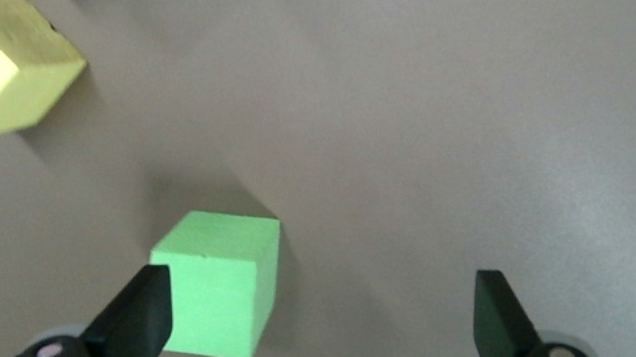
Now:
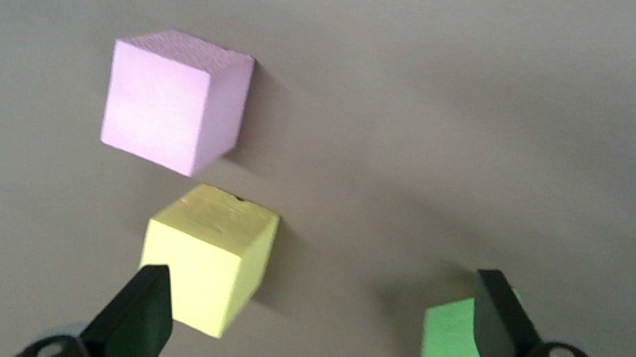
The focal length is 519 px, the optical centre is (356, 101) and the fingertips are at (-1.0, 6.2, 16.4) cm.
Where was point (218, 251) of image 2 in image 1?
out of view
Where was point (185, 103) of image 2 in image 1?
out of view
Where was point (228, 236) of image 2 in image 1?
[18, 47]
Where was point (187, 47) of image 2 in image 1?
out of view
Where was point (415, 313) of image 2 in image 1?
[177, 210]
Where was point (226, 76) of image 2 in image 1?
out of view
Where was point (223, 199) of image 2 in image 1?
[34, 18]
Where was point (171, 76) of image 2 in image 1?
out of view
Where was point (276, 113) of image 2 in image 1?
out of view
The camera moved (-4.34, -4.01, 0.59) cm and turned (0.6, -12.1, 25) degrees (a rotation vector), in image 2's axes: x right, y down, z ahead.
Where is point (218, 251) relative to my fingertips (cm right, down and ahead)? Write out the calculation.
Match in image 1: out of view, so can't triangulate
Depth by eye: about 29.8 cm
Right of the camera = (x - centre x) * depth / focal length = (218 - 356) * 29.8 / 519 = -7.9 cm
Down from the camera = (y - centre y) * depth / focal length = (251 - 101) * 29.8 / 519 = 8.6 cm
Offset = (right, down, depth) - fingertips = (-7.9, 8.6, 29.8) - (-1.0, 6.2, 16.4) = (-6.9, 2.4, 13.4) cm
Between the fingers? no
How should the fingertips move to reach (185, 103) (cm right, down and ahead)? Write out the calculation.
Match in image 1: out of view, so can't triangulate
Depth by eye: about 28.7 cm
Right of the camera = (x - centre x) * depth / focal length = (185 - 356) * 28.7 / 519 = -9.5 cm
Down from the camera = (y - centre y) * depth / focal length = (103 - 101) * 28.7 / 519 = 0.1 cm
Offset = (right, down, depth) - fingertips = (-9.5, 0.1, 28.7) - (-1.0, 6.2, 16.4) = (-8.5, -6.1, 12.3) cm
Between the fingers? no
